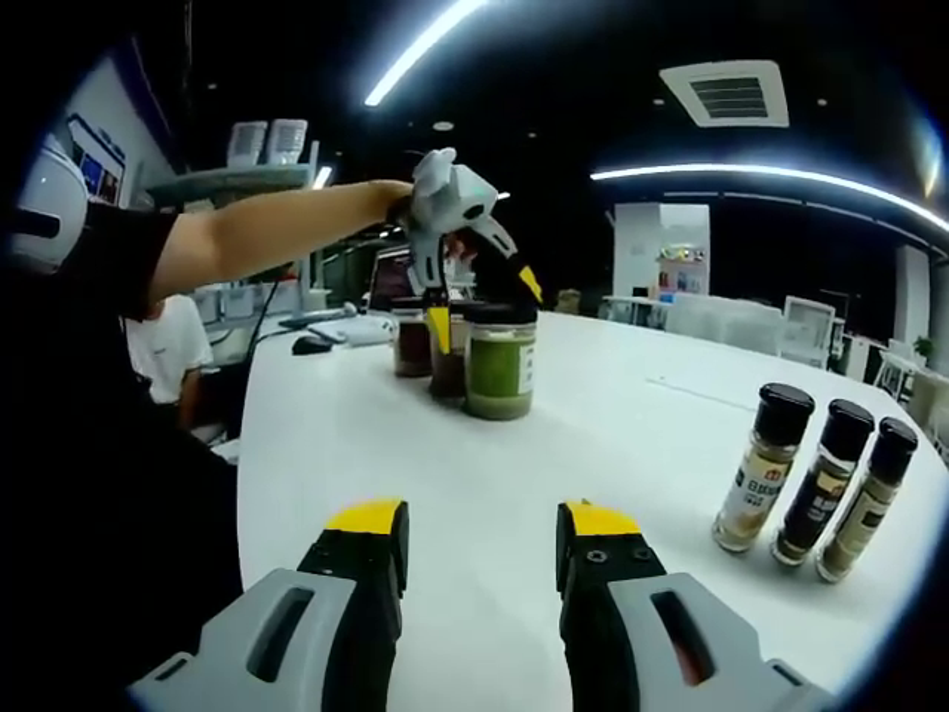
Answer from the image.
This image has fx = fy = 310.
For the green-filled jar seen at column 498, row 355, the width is 7.3 cm.
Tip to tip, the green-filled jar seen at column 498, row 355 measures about 12.4 cm.
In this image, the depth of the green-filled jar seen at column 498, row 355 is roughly 32.9 cm.
